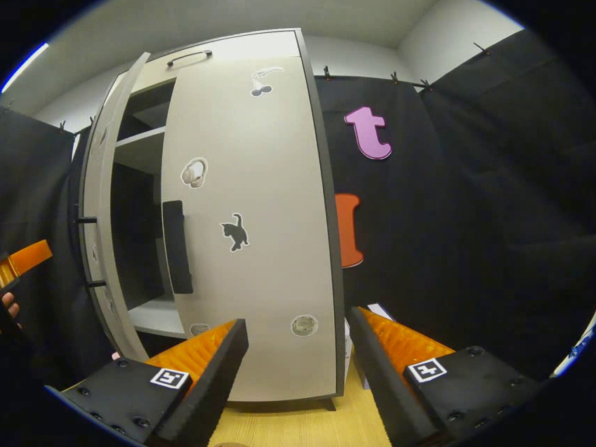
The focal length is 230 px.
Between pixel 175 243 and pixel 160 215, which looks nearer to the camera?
pixel 175 243

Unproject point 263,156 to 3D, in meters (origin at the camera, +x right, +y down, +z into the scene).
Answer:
(-0.050, -0.112, 0.314)

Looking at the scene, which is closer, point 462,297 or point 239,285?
point 239,285

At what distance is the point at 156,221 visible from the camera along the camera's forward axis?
2.023 feet

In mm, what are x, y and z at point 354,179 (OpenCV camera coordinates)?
(207, -180, 788)

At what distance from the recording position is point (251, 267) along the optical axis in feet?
0.997

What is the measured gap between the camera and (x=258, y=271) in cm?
30.5

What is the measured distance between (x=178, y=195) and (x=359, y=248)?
25.54 inches

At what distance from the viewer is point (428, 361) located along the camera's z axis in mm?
67

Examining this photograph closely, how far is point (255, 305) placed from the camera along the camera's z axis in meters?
0.302

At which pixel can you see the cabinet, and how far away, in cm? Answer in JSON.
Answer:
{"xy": [149, 114], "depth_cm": 45.6}

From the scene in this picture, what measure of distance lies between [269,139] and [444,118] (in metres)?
0.947

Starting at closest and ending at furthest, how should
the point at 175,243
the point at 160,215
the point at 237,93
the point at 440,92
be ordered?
the point at 175,243
the point at 237,93
the point at 160,215
the point at 440,92

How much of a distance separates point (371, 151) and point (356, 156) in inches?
2.55

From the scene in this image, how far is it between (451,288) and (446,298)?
0.180 ft

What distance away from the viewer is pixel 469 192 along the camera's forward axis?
73.8 cm

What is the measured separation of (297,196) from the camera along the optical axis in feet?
1.039

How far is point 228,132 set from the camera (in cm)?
31.1
